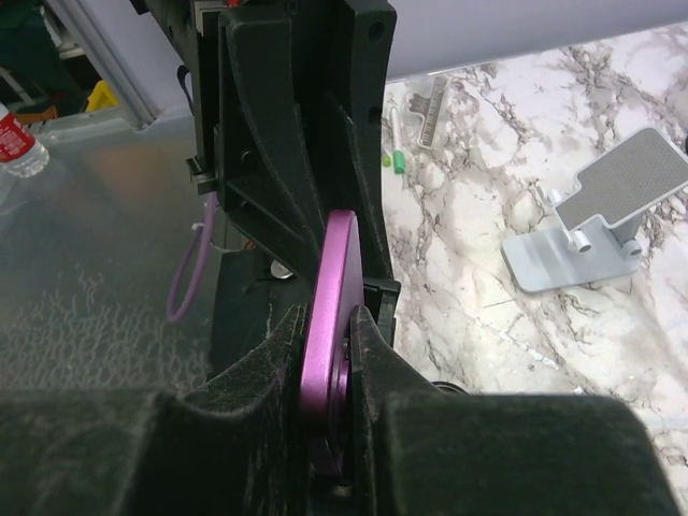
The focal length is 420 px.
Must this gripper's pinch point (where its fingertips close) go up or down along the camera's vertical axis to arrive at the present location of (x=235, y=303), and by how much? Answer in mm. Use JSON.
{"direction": "down", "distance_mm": 26}

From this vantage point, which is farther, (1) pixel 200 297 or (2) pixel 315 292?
(1) pixel 200 297

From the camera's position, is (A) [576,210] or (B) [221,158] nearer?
(B) [221,158]

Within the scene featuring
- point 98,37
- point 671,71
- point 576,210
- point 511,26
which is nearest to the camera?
point 576,210

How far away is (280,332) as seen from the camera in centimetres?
11.4

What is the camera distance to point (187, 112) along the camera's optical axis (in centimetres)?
68.6

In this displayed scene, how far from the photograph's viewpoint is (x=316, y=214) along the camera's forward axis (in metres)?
0.170

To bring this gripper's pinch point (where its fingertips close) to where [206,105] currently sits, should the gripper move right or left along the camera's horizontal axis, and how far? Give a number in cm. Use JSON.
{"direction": "left", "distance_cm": 5.2}

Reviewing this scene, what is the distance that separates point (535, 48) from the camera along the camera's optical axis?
2.151ft

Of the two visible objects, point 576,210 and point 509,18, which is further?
point 509,18

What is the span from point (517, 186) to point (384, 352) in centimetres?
42.6

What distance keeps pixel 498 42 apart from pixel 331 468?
2.324 feet

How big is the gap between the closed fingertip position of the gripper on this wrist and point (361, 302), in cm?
1.3

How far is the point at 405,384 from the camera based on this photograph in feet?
0.258

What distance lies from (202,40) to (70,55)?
7.815 feet

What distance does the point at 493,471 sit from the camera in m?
0.030

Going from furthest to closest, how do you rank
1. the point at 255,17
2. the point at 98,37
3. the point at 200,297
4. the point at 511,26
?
the point at 511,26 > the point at 98,37 > the point at 200,297 > the point at 255,17

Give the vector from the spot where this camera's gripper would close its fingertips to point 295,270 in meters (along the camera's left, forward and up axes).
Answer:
(0.018, 0.045, 0.015)

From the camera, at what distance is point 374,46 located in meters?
0.162

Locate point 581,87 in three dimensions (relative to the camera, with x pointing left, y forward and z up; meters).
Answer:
(-0.305, 0.544, 0.227)

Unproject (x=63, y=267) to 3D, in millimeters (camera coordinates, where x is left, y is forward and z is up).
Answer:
(364, 535, -8)

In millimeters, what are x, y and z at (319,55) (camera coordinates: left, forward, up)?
(11, 168, 83)

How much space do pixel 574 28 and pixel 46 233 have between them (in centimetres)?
83.2

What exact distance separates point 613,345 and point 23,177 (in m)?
0.840

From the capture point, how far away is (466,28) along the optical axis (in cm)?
62.7

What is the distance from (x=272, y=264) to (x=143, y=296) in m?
0.156

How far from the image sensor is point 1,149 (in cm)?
62.0
